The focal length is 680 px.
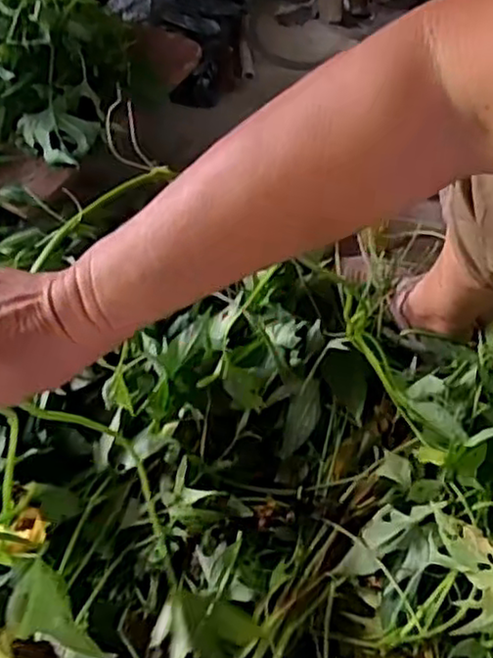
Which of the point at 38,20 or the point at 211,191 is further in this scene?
the point at 38,20

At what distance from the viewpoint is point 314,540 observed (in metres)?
0.74

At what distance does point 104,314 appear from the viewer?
1.243 feet

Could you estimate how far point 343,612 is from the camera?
725 millimetres

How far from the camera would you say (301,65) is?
136.2 cm

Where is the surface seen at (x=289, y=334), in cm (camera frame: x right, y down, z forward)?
(5.6, 0.2, 84.0)

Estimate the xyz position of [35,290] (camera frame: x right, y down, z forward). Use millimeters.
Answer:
(-114, -24, 394)

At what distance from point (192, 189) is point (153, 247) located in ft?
0.12

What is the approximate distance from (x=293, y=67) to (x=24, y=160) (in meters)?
0.60

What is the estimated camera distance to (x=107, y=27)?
1.14 metres

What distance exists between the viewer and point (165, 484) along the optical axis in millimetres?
789

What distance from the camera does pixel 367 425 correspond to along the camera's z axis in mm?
841

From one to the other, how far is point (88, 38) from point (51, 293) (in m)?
0.88

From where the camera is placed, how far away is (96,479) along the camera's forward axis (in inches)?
31.72

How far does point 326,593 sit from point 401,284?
1.269ft

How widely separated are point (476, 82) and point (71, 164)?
81.8cm

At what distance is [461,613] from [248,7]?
127.0cm

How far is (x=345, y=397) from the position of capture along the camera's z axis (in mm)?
825

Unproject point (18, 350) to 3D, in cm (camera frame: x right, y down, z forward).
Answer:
(-11.8, 0.8, 37.9)
